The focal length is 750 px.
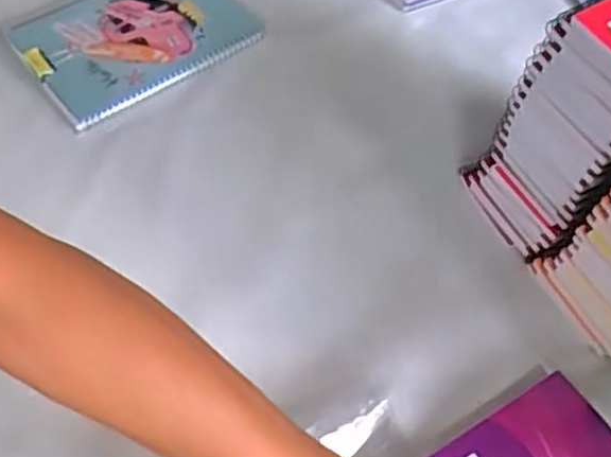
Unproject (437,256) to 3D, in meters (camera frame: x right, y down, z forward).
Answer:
(0.111, 0.024, 0.650)

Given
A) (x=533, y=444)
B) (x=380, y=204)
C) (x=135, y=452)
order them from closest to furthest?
(x=135, y=452)
(x=533, y=444)
(x=380, y=204)

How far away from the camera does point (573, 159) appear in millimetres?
572

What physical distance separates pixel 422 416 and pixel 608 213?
0.639ft

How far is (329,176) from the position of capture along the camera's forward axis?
677mm

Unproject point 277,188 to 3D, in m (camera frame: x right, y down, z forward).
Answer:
(-0.027, -0.036, 0.675)

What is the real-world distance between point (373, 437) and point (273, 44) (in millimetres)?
416

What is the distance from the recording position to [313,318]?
0.615 meters

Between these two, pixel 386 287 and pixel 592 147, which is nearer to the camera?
pixel 592 147

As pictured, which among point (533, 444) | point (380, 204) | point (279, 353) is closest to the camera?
point (533, 444)

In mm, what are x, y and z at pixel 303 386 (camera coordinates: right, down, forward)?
(-2, 122, 571)

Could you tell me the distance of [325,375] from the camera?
0.574 m

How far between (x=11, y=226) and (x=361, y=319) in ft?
1.168

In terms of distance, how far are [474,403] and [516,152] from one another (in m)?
0.209

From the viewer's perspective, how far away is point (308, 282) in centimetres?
63.3

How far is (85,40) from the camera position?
0.750 meters

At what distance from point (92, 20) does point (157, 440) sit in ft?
1.838

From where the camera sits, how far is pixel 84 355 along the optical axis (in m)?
0.301

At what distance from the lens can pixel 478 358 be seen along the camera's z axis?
1.929ft

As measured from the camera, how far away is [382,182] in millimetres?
680

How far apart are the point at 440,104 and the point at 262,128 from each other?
0.174m

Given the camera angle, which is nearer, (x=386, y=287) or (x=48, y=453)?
(x=48, y=453)
